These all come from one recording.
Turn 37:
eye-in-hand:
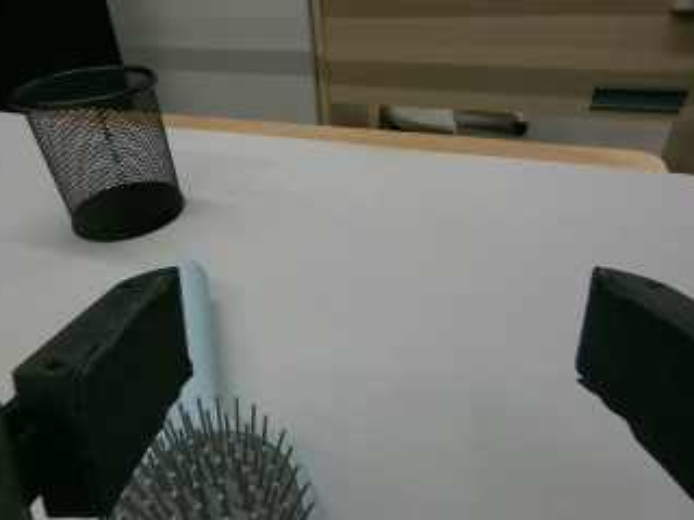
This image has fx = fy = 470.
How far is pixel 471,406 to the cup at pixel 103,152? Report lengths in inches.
10.3
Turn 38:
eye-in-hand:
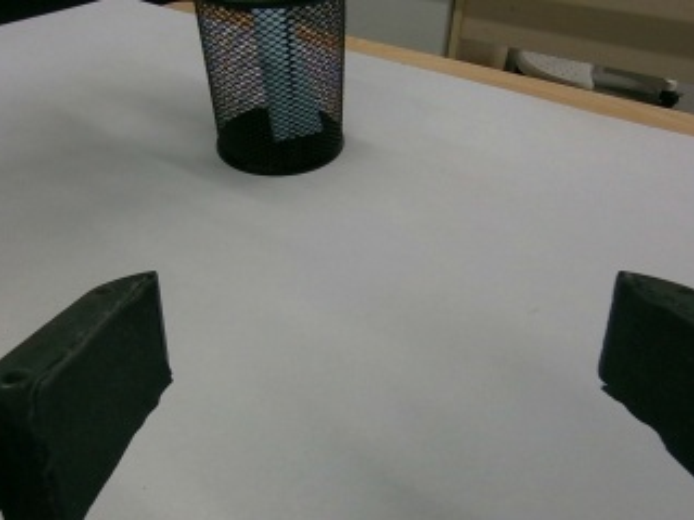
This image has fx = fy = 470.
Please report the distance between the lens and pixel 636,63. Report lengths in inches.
47.6
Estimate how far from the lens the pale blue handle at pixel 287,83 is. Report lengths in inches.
9.8
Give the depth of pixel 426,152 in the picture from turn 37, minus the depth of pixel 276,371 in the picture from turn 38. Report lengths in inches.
9.7
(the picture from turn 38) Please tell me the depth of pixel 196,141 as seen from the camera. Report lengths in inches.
12.4
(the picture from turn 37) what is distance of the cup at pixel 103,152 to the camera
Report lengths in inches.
11.6
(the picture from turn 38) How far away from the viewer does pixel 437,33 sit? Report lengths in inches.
55.0
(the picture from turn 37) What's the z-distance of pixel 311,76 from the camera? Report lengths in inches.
58.8
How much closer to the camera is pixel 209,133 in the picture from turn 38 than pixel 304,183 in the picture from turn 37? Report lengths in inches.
2.7
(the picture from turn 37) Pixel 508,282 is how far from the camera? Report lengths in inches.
10.6
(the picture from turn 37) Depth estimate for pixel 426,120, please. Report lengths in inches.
76.4
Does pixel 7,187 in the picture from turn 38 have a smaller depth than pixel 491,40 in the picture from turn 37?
yes
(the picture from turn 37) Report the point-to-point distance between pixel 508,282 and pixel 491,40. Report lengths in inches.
48.4
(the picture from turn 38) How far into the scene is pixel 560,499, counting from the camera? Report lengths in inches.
5.9
